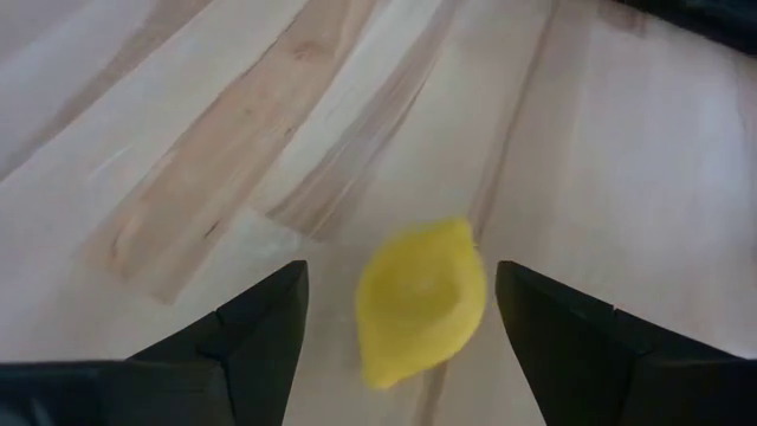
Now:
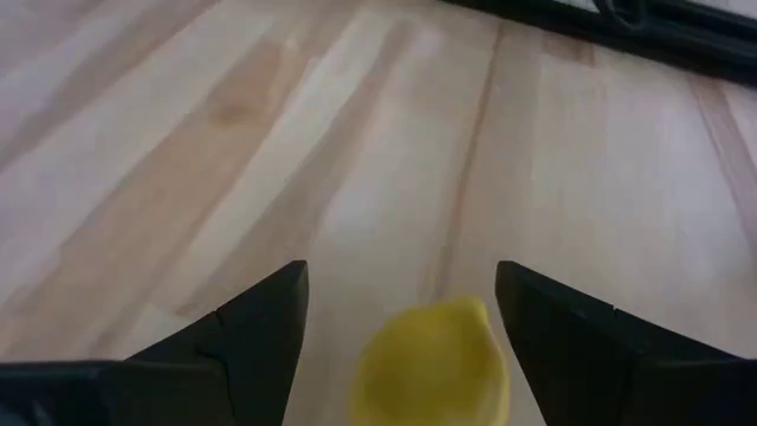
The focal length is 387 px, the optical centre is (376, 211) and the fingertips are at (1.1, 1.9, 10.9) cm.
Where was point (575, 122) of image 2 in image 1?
[617, 91]
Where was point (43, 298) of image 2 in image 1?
[150, 202]
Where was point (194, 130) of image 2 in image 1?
[276, 61]
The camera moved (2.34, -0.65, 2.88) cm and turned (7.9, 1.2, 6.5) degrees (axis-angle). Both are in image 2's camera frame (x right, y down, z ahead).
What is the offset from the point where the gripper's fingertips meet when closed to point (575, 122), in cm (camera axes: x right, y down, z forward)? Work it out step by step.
Same point in image 1: (617, 91)
Lens distortion: small, but the shift is too small to rely on once the turn is undone
Estimated depth ≈ 23.9 cm
Right of the camera ≈ 12.4 cm
Down from the camera ≈ -5.6 cm
From the fingertips = (right, down, depth) − fingertips = (12.4, -5.6, 23.9) − (1.1, 1.9, 10.9) = (11.3, -7.5, 13.0) cm
Between the fingers? no
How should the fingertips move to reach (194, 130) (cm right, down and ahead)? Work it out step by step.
Same point in image 1: (276, 61)
Lens distortion: small
With the camera's turn undone = (276, 61) rotated by (-7.9, -1.2, -6.5) degrees = (259, 131)
Shift in x = 259 − 194 = 65 px
Pixels from centre = 259 − 376 = -117 px
Depth = (focal length × move right − pixels from centre × move ahead) / shift = (387 × 2.34 − (-117) × 2.88) / 65 = (905.58 − (-336.96)) / 65 = 1242.54 / 65 = 19.1 cm
Right of the camera = (x − centre x) × depth / focal length = (194 − 376) × 19.1 / 387 = -9.0 cm
Down from the camera = (y − centre y) × depth / focal length = (130 − 211) × 19.1 / 387 = -4.0 cm
From the fingertips = (right, down, depth) − fingertips = (-9.0, -4.0, 19.1) − (1.1, 1.9, 10.9) = (-10.1, -5.9, 8.2) cm
Between the fingers? no
